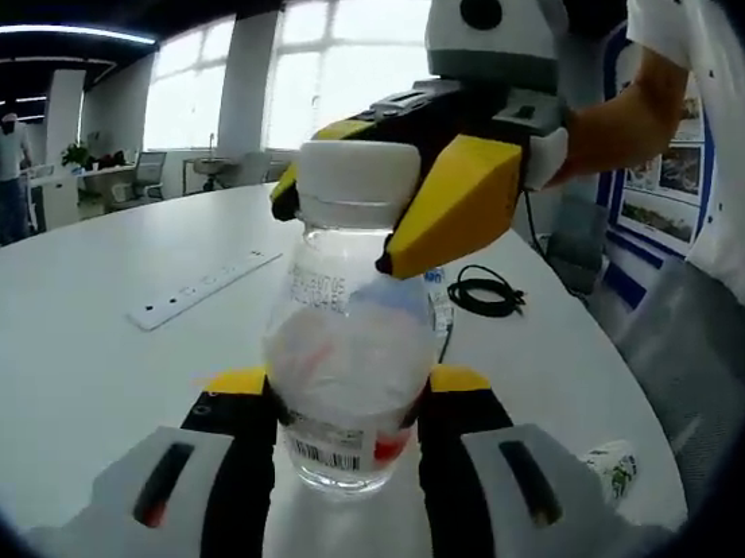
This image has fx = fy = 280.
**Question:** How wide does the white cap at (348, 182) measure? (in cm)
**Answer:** 2.1 cm.

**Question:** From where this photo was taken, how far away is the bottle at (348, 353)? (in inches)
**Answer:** 2.8 in.

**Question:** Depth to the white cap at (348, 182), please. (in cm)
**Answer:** 6.8 cm.

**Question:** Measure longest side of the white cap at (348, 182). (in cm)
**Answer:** 3.1 cm.

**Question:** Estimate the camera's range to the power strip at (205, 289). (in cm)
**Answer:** 34.3 cm.

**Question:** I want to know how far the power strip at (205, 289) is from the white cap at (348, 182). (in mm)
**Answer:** 343 mm.

